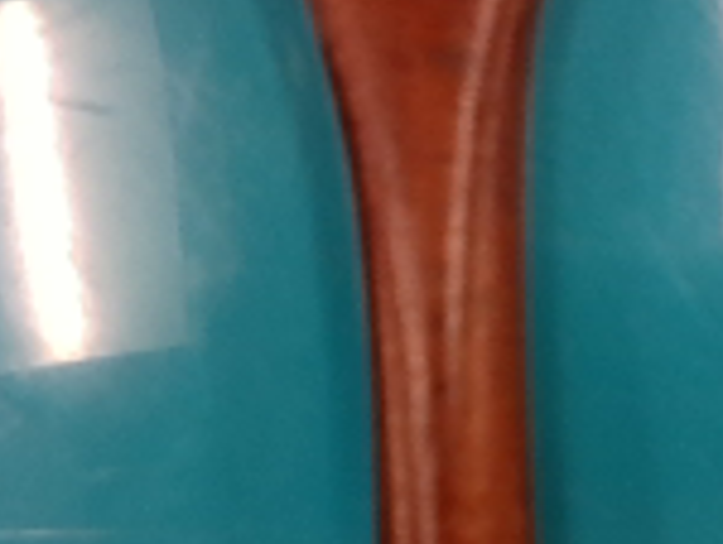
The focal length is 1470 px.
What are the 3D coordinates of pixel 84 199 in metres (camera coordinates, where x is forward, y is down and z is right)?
(0.087, -0.004, -0.016)

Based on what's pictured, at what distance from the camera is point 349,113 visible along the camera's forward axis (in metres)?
0.079

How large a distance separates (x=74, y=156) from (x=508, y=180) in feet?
0.086

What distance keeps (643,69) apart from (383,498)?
30 mm

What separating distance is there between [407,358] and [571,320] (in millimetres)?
13

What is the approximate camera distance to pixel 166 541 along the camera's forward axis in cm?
8.5

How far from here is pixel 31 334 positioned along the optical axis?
0.087m

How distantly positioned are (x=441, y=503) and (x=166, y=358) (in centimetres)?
2.0

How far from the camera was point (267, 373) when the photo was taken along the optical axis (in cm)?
8.6

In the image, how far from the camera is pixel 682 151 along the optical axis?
86mm

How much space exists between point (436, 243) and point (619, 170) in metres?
0.015

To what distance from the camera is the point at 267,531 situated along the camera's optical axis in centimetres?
8.5

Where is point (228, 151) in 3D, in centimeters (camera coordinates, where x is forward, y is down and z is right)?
(8.8, -0.7, -0.8)

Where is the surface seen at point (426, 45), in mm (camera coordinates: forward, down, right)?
(79, -12, 3)

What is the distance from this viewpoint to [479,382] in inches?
3.02

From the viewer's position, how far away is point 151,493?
0.086 meters

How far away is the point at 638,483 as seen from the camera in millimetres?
84
